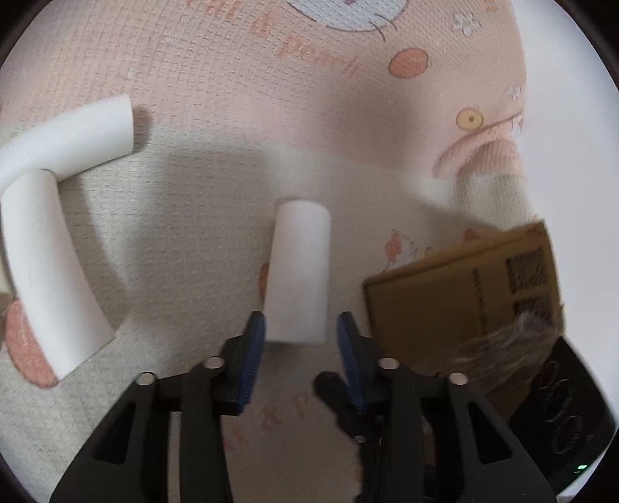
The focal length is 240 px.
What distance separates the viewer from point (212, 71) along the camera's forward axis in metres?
0.149

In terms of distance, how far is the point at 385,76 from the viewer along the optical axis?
0.762 feet

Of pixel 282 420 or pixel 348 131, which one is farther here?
pixel 348 131

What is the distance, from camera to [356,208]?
0.884 ft

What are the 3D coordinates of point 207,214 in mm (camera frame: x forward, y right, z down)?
(151, -66, -30)

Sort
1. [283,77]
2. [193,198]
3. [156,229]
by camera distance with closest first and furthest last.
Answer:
[156,229]
[193,198]
[283,77]

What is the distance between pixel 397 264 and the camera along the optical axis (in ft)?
0.995

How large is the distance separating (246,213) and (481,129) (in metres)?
0.478

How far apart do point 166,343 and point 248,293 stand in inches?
2.59

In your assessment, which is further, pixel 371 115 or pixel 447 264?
pixel 371 115

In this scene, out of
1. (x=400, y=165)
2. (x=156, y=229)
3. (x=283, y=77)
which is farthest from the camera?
(x=400, y=165)

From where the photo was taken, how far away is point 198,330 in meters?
0.129

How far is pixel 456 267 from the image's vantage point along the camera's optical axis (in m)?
0.165

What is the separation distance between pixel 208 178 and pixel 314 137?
147mm

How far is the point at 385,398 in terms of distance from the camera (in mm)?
65

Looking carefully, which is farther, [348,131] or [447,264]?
[348,131]

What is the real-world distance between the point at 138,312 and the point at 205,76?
0.195m

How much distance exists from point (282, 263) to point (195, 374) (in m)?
0.093

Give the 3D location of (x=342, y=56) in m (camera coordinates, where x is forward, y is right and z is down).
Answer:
(0.195, 0.043, -0.233)

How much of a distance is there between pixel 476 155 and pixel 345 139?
301 millimetres

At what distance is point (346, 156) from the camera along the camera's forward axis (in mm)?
280

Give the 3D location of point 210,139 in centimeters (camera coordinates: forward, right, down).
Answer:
(16.1, -7.5, -9.5)

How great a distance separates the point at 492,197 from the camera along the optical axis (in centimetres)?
34.0
